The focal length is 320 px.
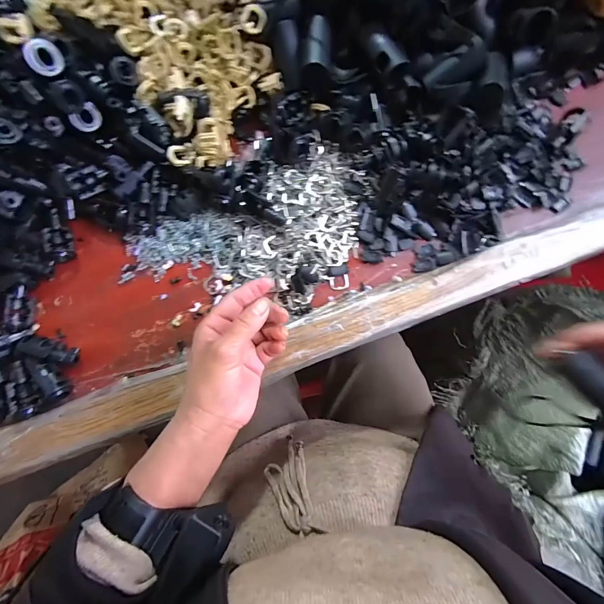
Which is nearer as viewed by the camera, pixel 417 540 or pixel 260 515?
pixel 417 540

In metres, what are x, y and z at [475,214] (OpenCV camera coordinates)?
(0.184, -0.093, 0.339)

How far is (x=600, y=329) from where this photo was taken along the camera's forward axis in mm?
251

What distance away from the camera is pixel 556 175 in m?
0.361

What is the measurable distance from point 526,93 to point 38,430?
2.081ft

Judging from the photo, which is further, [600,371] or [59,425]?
[59,425]

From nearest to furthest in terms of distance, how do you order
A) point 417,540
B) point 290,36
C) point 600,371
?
point 417,540, point 600,371, point 290,36

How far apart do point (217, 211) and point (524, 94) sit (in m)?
0.378

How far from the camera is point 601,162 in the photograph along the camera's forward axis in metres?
0.372

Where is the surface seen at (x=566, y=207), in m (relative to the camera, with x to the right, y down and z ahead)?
(0.298, -0.106, 0.359)

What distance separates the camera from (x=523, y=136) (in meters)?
0.354

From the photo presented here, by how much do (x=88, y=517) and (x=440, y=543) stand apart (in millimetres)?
227

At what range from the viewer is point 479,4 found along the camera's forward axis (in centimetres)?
32.7

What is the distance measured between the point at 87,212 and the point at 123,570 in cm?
32.0

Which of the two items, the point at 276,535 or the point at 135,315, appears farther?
the point at 135,315

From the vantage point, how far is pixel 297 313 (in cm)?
33.5

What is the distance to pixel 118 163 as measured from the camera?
0.331 metres

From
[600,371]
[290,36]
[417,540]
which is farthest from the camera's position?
[290,36]

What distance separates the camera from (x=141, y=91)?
1.089 feet

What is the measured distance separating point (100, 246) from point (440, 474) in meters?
0.423

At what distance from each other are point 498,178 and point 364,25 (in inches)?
8.45

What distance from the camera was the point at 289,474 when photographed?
309mm

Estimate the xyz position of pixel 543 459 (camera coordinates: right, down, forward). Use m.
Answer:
(0.281, 0.183, 0.372)
